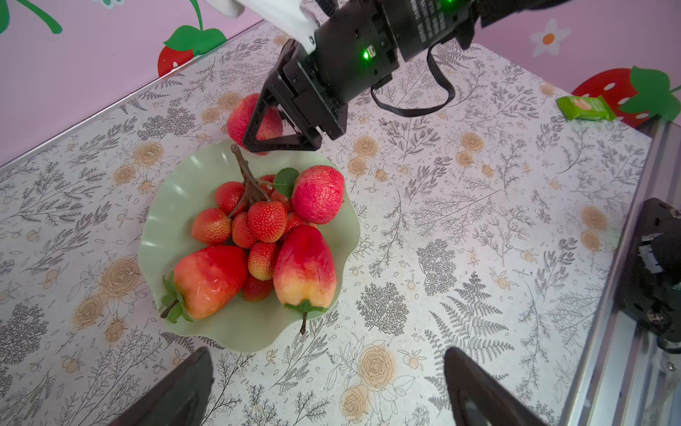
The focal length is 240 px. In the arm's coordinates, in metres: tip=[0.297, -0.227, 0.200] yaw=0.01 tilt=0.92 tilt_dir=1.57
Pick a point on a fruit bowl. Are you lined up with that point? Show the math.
Fruit bowl: pixel (247, 324)
Where the gripper would land if lowered straight down: (325, 350)
Offset right in the picture ≈ -0.076 m
Offset up in the picture ≈ 0.023 m
Picture right, in the arm's axes = (cos(yaw), sin(yaw)) = (cos(0.01), sin(0.01)) = (1.000, 0.010)
Picture up, in the arm's axes = (-sin(yaw), cos(yaw)) = (-0.010, 1.000)
Move = offset right × picture right + offset up × picture up = -0.076 × (1.000, 0.010) + 0.023 × (-0.010, 1.000) = (-0.076, 0.022) m
Goal = tip + move = (0.297, -0.227) + (-0.076, 0.022) = (0.221, -0.205) m
Length of the move = √((-0.076)² + 0.022²) = 0.079 m
Lined up (within 0.02 m)? 0.079 ≥ 0.02, so no
